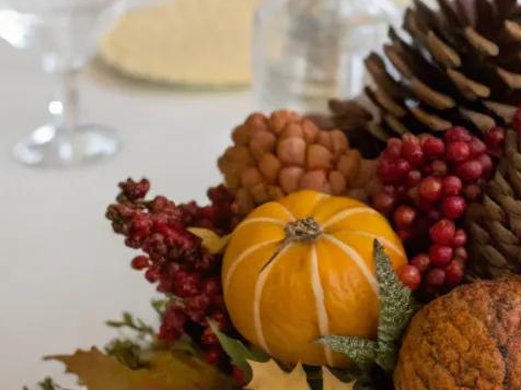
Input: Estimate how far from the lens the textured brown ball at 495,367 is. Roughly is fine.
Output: 947 millimetres
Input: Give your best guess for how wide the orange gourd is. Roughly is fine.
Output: 67 millimetres
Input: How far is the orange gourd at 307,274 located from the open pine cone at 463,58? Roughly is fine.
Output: 166 millimetres
